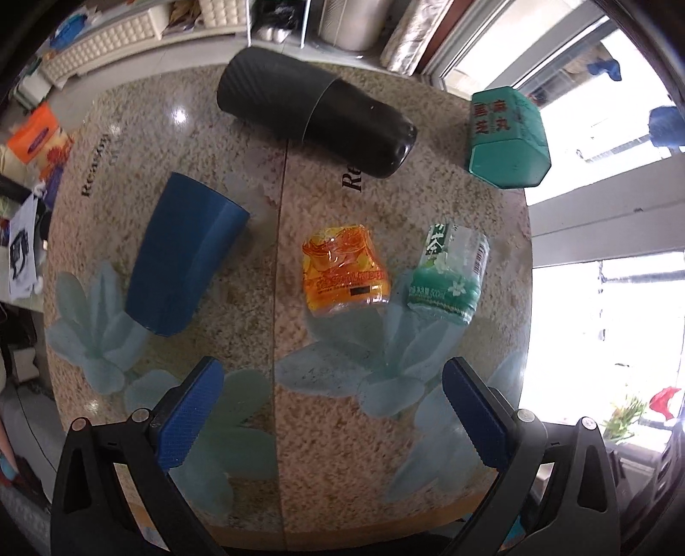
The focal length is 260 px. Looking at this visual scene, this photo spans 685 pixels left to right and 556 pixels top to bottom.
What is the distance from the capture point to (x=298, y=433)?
0.757 feet

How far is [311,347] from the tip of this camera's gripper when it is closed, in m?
0.111

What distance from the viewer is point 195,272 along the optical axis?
6.85 inches

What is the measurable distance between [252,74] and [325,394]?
297 millimetres

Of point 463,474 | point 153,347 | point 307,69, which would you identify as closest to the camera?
point 307,69

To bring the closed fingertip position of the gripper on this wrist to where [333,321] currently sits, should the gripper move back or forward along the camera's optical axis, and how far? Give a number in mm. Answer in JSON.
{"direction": "forward", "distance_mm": 110}

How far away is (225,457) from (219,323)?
0.148 m

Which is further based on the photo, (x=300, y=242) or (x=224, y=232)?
(x=300, y=242)

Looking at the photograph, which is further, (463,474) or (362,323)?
(463,474)

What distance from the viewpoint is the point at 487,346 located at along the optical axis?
0.272 metres

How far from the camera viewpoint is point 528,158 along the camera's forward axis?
202 millimetres

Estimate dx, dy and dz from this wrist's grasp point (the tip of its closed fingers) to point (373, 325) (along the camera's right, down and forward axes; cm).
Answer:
(3.5, 0.5, 11.6)

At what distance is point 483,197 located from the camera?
278 millimetres

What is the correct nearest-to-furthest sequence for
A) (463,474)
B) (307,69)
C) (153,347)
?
(307,69)
(153,347)
(463,474)

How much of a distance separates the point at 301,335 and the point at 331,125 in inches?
7.26

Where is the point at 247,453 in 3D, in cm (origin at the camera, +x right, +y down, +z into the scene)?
(-9.3, 17.5, 22.0)

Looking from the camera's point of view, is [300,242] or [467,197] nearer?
[300,242]

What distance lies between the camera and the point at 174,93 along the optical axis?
0.213 metres

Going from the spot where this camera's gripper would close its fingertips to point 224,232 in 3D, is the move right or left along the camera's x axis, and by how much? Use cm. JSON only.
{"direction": "left", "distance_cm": 8.1}

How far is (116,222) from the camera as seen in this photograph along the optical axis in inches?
7.95

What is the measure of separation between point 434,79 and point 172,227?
1646 mm

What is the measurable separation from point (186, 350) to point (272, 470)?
155 millimetres

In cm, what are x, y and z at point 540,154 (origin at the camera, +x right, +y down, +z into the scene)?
(21.1, -13.5, 18.5)

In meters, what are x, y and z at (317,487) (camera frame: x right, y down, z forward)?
(-0.022, 0.229, 0.231)

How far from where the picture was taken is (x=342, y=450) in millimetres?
237

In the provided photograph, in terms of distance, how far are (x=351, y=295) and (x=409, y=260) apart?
0.107 metres

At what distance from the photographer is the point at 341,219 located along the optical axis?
24.5cm
